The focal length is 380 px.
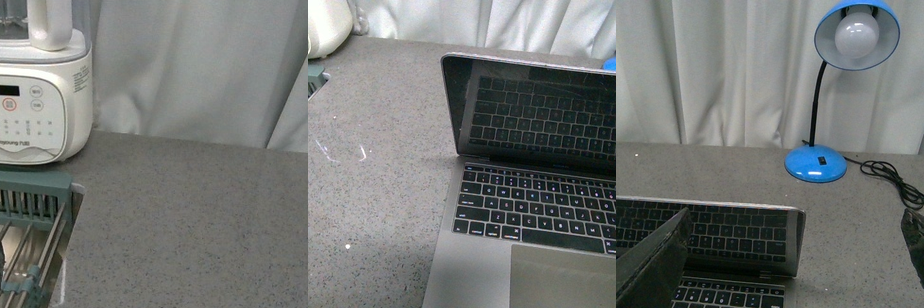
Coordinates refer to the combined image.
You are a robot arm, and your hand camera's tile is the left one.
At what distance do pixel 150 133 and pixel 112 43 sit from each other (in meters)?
0.173

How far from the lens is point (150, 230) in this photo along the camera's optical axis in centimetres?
46.9

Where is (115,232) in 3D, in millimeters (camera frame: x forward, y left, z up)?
(459, 48, -98)

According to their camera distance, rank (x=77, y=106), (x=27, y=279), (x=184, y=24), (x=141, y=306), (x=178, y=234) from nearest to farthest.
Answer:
(x=141, y=306), (x=27, y=279), (x=178, y=234), (x=77, y=106), (x=184, y=24)

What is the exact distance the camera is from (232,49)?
0.614 m

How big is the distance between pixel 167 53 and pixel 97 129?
0.194 meters

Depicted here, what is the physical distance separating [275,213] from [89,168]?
27.8 cm

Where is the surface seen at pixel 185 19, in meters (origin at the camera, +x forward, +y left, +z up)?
(0.617, -0.048, 0.211)

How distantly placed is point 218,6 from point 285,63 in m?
0.145

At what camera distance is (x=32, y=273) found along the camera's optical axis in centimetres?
42.4

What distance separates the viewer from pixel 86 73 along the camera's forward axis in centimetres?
53.3

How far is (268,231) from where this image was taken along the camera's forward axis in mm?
496

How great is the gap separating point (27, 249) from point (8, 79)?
0.775 ft

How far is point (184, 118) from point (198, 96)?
0.151 ft

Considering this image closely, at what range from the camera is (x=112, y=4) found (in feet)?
2.018

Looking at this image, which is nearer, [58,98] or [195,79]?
[58,98]

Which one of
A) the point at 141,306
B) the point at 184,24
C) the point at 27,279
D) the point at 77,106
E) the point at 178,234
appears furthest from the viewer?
the point at 184,24

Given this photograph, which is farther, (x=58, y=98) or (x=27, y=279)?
(x=58, y=98)

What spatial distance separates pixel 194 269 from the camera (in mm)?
421

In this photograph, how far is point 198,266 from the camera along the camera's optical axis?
0.425m

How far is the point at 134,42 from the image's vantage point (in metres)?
0.647

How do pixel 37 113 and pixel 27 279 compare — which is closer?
pixel 27 279

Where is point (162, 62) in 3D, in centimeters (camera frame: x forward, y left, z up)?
(66.3, -1.2, 15.5)
